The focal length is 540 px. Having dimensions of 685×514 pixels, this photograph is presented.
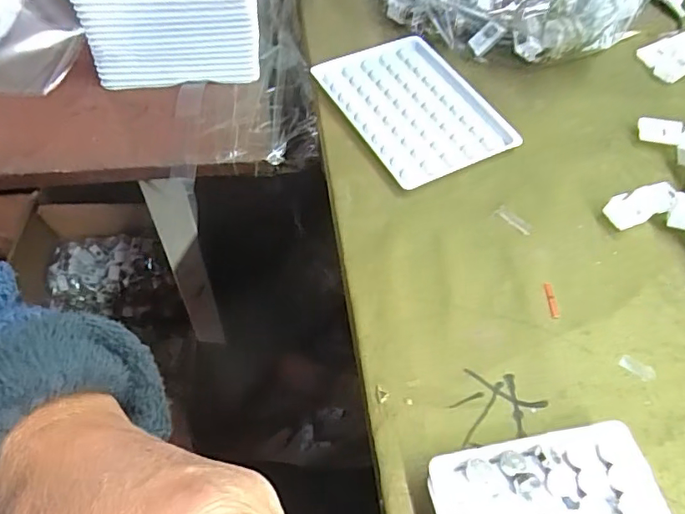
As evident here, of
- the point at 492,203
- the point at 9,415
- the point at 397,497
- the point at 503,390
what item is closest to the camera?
the point at 9,415

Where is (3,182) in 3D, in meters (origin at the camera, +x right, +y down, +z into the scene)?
(-0.248, -0.055, 0.397)

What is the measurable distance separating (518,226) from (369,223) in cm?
8.9

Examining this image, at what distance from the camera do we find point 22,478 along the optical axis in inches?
6.67

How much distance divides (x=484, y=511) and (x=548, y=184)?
8.15 inches

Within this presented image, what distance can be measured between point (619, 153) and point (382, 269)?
0.628ft

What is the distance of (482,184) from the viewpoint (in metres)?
0.344

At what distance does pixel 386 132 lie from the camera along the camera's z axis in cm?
36.1

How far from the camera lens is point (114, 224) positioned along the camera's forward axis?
0.900m

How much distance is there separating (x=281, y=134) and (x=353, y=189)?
4.42 inches

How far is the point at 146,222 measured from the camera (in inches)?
35.61

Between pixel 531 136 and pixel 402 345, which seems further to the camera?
pixel 531 136

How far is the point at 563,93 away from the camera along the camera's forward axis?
0.402 m

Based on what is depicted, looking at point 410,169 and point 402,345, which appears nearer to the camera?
point 402,345

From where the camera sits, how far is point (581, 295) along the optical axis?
29.9 cm

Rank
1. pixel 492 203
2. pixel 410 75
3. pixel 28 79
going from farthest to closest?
1. pixel 28 79
2. pixel 410 75
3. pixel 492 203

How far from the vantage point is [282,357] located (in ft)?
3.054

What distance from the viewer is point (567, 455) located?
0.237m

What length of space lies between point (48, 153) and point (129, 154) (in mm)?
60

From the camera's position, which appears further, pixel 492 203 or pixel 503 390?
pixel 492 203

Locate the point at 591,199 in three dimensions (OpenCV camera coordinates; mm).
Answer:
(157, -36, 341)

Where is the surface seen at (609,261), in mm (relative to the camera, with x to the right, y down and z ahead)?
(155, 3, 314)

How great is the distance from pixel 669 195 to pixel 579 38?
0.401 feet
